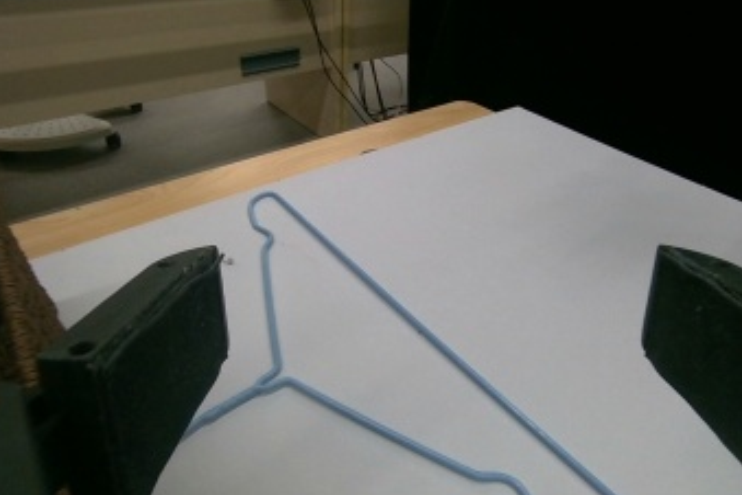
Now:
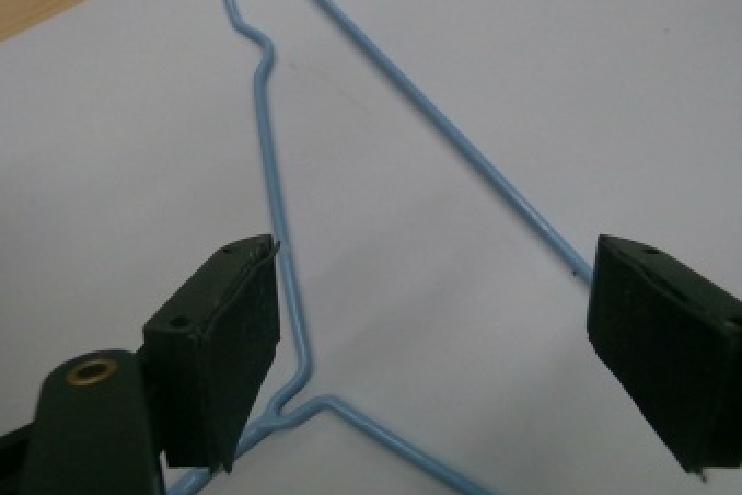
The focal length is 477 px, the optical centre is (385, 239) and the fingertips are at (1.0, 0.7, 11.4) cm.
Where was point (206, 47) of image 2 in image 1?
[237, 235]
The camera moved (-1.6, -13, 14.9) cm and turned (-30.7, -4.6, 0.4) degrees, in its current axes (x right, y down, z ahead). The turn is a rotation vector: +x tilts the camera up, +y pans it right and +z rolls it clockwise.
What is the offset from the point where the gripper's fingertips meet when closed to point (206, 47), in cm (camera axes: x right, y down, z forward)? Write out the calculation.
In image 1: (237, 235)
Lens distortion: small
With the camera's turn undone = (237, 235) rotated by (30.7, 4.6, -0.4) degrees = (257, -45)
Parallax in y = -45 - 47 = -92 px
Pixels from centre = -45 - 239 = -284 px
Depth = (focal length · move down - pixels from centre · move ahead) / parallax = (477 · (-13) - (-284) · 14.9) / (-92) = (-6201 - (-4231.6)) / (-92) = -1969.4 / (-92) = 21.4 cm
Right of the camera = (x - centre x) · depth / focal length = (206 - 385) · 21.4 / 477 = -8.0 cm
Down from the camera = (y - centre y) · depth / focal length = (47 - 239) · 21.4 / 477 = -8.6 cm
Offset = (right, down, depth) - fingertips = (-8.0, -8.6, 21.4) - (1.0, 0.7, 11.4) = (-9.0, -9.3, 10.0) cm
If I closed now, would that point be between the fingertips? no
